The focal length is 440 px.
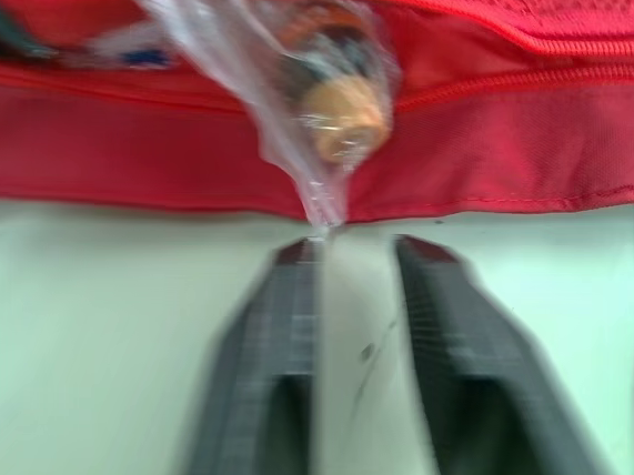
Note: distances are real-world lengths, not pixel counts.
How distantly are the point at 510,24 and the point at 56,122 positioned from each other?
114 millimetres

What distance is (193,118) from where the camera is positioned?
10.6 centimetres

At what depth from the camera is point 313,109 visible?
9.7cm

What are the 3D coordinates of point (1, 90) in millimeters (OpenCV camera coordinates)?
(-80, -37, 105)

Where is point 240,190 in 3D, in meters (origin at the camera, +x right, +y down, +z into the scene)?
(-0.020, -0.013, 0.114)

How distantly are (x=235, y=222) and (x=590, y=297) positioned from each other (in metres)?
0.09

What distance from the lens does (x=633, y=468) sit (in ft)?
0.30

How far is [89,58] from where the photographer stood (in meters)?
0.10

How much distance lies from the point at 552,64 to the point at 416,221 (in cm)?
4.9

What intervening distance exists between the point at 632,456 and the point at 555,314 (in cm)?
3.2

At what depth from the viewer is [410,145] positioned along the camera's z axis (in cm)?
11.3

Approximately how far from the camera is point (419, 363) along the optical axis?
0.254 feet

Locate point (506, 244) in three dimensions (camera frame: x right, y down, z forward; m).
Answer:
(0.049, 0.002, 0.112)

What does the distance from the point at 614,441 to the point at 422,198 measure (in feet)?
0.23

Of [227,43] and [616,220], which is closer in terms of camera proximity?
[227,43]

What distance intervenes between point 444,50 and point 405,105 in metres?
0.02

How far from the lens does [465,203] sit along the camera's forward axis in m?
0.11

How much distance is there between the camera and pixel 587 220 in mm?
116

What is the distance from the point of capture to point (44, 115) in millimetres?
109
